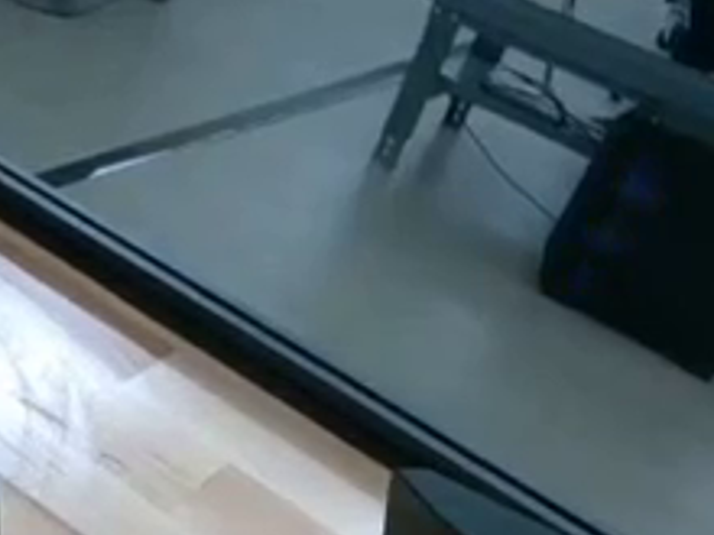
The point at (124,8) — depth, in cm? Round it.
Measured from the camera, the point at (124,8) is 360 centimetres away.
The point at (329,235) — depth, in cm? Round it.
Measured from the camera, the point at (329,235) is 265 centimetres away.
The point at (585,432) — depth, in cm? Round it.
Measured from the camera, the point at (585,432) is 230 centimetres away.
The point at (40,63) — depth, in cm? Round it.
Measured from the camera, the point at (40,63) is 291 centimetres away.
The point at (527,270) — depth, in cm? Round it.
Measured from the camera, the point at (527,270) is 290 centimetres away.
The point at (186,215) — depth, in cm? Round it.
Measured from the camera, the point at (186,215) is 247 centimetres away.
